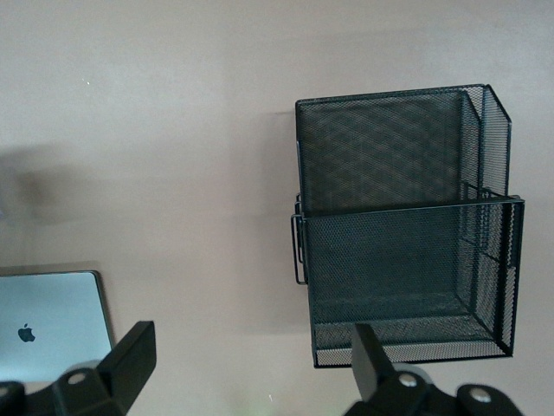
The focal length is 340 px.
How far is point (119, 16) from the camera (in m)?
0.483
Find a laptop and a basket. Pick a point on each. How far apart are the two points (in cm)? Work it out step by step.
Laptop: at (52, 321), depth ~ 59.5 cm
Basket: at (407, 225), depth ~ 52.9 cm
Offset across the image ~ 63.4 cm
Depth offset = 59.5 - 52.9 = 6.6 cm
Straight-line distance = sqrt(offset across the image**2 + depth offset**2) = sqrt(63.4**2 + 6.6**2) = 63.7 cm
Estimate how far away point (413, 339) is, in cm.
44.3
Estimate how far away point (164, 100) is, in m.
0.507
